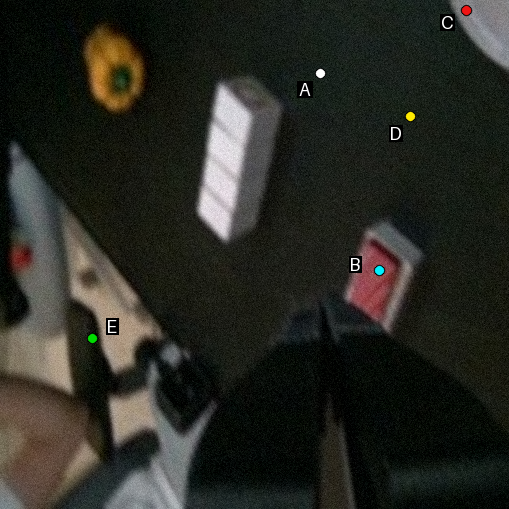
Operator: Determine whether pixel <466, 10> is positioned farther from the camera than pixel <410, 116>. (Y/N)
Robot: N
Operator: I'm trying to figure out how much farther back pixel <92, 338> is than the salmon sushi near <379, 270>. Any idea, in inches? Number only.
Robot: 21.5
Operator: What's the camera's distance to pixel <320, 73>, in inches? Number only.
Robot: 14.0
